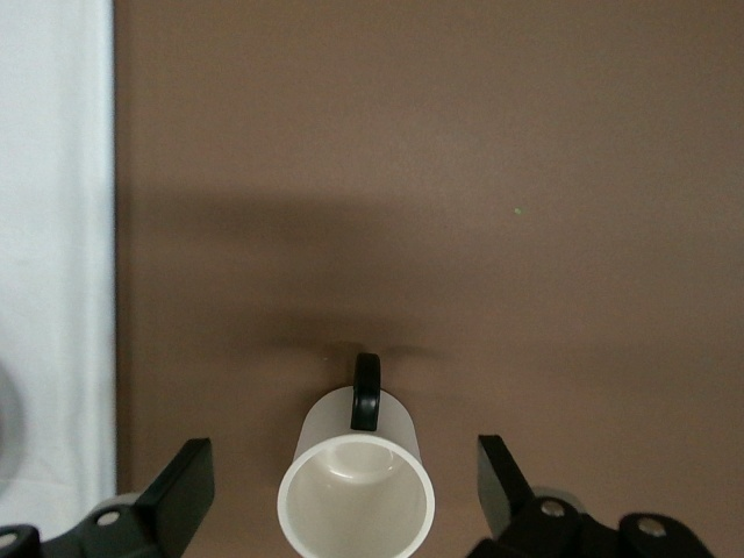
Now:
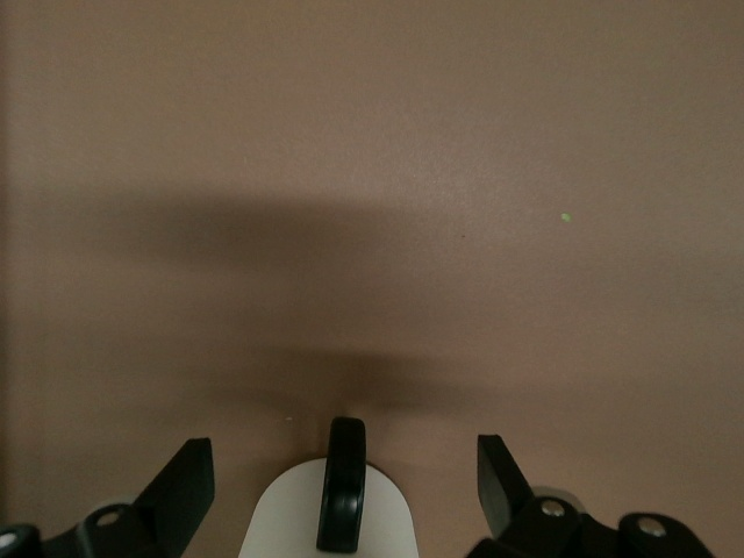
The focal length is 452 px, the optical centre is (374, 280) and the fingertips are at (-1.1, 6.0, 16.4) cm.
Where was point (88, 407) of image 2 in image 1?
[185, 354]
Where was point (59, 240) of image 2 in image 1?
[165, 229]
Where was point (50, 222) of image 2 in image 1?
[159, 216]
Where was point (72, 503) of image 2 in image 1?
[175, 427]
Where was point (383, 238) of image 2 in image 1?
[388, 230]
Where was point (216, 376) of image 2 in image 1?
[273, 330]
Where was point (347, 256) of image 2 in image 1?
[363, 243]
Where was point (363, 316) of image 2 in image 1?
[376, 286]
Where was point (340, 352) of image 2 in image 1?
[360, 312]
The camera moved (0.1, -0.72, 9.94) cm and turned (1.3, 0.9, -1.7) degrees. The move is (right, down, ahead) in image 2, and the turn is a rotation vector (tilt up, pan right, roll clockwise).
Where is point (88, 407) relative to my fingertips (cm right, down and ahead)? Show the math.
Match in image 1: (185, 354)
Lens distortion: small
With the camera's turn undone = (185, 354) rotated by (-1.3, -0.9, 1.7) degrees = (174, 359)
Shift in x = 174 - 88 = 86 px
Pixels from centre = 174 - 374 = -200 px
Depth = (focal length · move right - pixels from centre · move ahead) / shift = (452 · 0.1 - (-200) · 9.94) / 86 = (45.2 - (-1988)) / 86 = 2033.2 / 86 = 23.6 cm
Right of the camera ≈ -15.1 cm
Down from the camera ≈ 6.7 cm
From the fingertips = (right, down, depth) - fingertips = (-15.1, 6.7, 23.6) - (-1.1, 6.0, 16.4) = (-14.0, 0.7, 7.2) cm
Is that point where the fingertips would close? no
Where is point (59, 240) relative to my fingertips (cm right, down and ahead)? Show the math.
Match in image 1: (165, 229)
Lens distortion: small
With the camera's turn undone = (165, 229) rotated by (-1.3, -0.9, 1.7) degrees = (158, 233)
Shift in x = 158 - 59 = 99 px
Pixels from centre = 158 - 374 = -216 px
Depth = (focal length · move right - pixels from centre · move ahead) / shift = (452 · 0.1 - (-216) · 9.94) / 99 = (45.2 - (-2147.04)) / 99 = 2192.24 / 99 = 22.1 cm
Right of the camera ≈ -15.6 cm
Down from the camera ≈ -2.0 cm
From the fingertips = (right, down, depth) - fingertips = (-15.6, -2.0, 22.1) - (-1.1, 6.0, 16.4) = (-14.5, -8.0, 5.7) cm
Is that point where the fingertips would close? no
